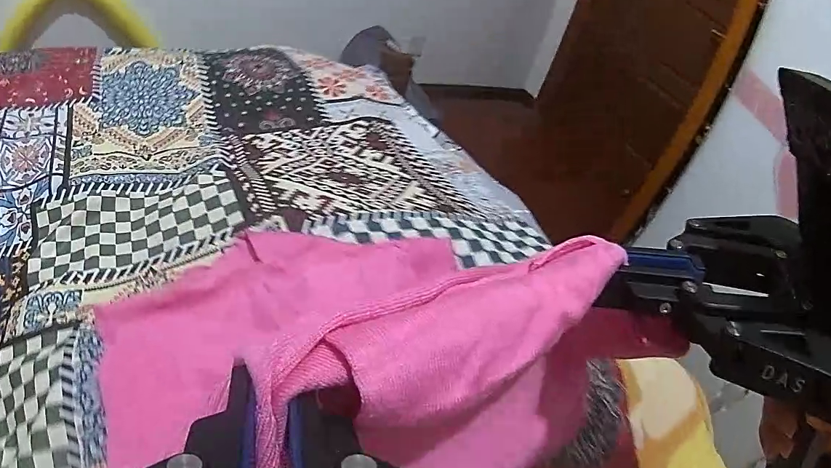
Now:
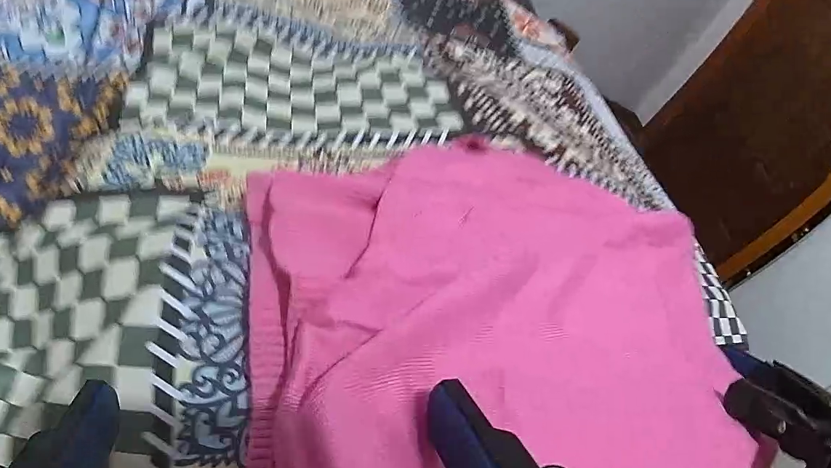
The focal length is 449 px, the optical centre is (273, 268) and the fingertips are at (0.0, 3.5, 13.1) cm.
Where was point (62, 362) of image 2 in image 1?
[22, 436]
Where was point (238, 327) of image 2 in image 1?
[99, 392]
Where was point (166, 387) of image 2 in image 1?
[73, 434]
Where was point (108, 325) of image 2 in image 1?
[40, 409]
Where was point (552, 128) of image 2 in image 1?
[330, 184]
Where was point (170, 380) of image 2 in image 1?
[74, 430]
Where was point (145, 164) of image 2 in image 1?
[46, 311]
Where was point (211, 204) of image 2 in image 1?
[83, 328]
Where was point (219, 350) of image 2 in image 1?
[92, 406]
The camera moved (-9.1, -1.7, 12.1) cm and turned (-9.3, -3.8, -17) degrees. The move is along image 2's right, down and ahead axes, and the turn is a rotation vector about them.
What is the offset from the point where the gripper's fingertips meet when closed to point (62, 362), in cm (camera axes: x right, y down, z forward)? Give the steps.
In image 1: (22, 436)
Lens distortion: too large to triangulate
Depth by eye ~ 15.8 cm
Right of the camera ~ -8.2 cm
Down from the camera ~ 3.6 cm
Offset = (right, down, depth) - fingertips = (-8.2, 3.6, 15.8) - (0.0, 3.5, 13.1) = (-8.2, 0.1, 2.7) cm
If I closed now, would that point be between the fingertips? no
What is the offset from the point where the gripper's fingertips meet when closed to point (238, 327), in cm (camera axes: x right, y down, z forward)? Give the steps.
In image 1: (99, 392)
Lens distortion: too large to triangulate
Depth by eye ~ 15.0 cm
Right of the camera = (x - centre x) * depth / focal length = (238 - 273) * 15.0 / 449 = -1.2 cm
Down from the camera = (y - centre y) * depth / focal length = (327 - 268) * 15.0 / 449 = 2.0 cm
Offset = (right, down, depth) - fingertips = (-1.2, 2.0, 15.0) - (0.0, 3.5, 13.1) = (-1.2, -1.5, 1.9) cm
If I closed now, would that point be between the fingertips? no
